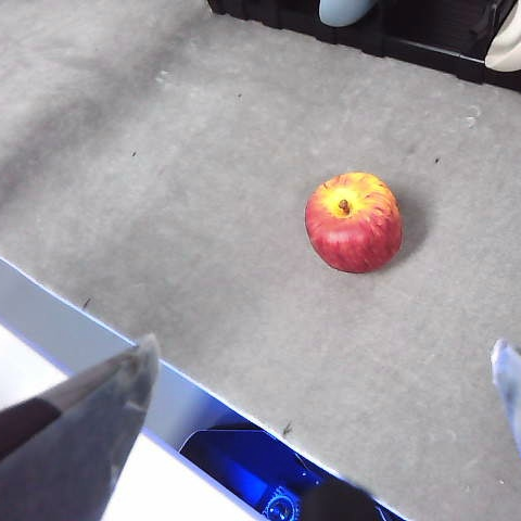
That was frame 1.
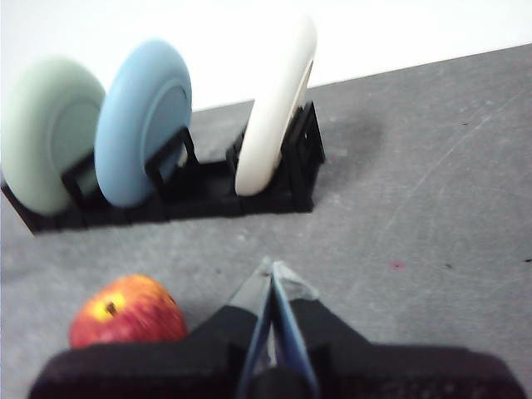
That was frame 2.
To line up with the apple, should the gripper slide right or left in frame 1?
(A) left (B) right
B
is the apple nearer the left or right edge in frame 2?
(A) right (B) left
B
